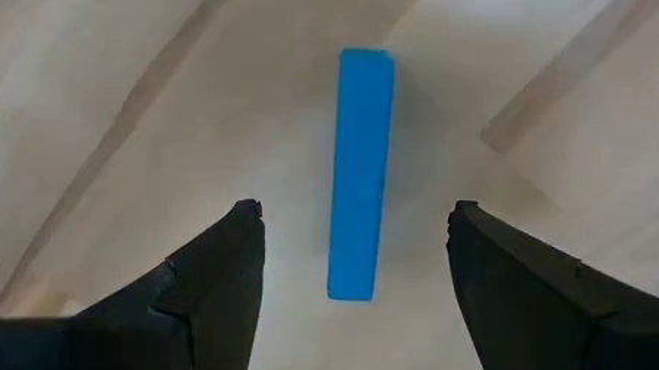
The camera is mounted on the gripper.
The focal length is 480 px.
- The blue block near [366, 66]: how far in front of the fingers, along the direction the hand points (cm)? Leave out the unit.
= 3.1
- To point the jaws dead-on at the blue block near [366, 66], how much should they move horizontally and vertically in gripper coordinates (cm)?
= right: 0.4; up: 3.0
